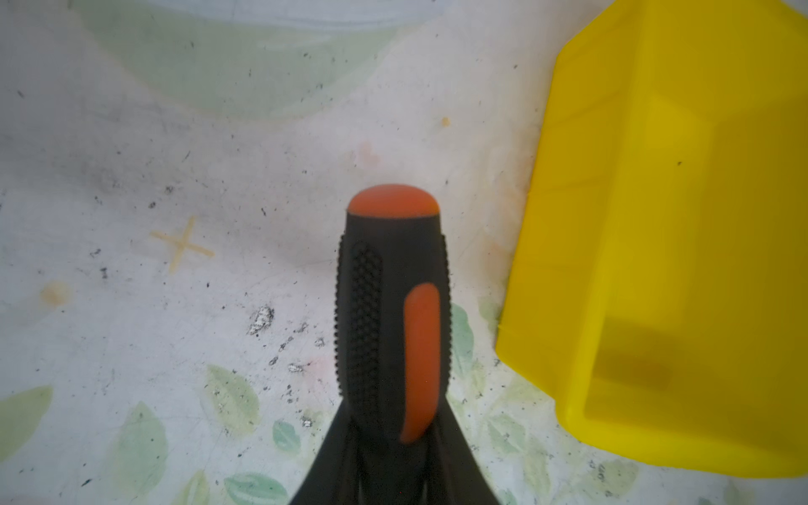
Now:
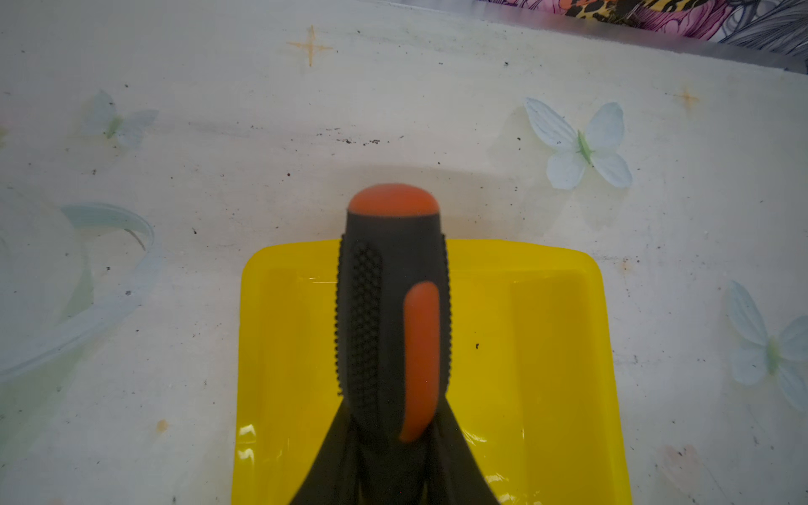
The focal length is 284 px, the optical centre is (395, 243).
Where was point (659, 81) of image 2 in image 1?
out of view
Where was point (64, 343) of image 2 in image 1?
[383, 22]
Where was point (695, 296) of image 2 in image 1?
out of view
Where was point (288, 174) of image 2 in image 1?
out of view
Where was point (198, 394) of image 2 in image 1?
[475, 110]
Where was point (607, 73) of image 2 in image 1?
out of view
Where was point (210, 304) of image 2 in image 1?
[493, 41]
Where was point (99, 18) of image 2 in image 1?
out of view
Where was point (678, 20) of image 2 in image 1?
out of view
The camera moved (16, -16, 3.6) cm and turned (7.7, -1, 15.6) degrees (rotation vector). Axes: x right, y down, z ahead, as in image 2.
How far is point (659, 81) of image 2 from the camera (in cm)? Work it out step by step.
In image 1: out of view, so can't triangulate
Estimated depth ~ 29.3 cm
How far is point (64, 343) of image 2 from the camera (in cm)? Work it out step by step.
In image 1: (383, 22)
Lens distortion: small, but non-square pixels can throw off triangulation
Estimated depth ~ 16.9 cm
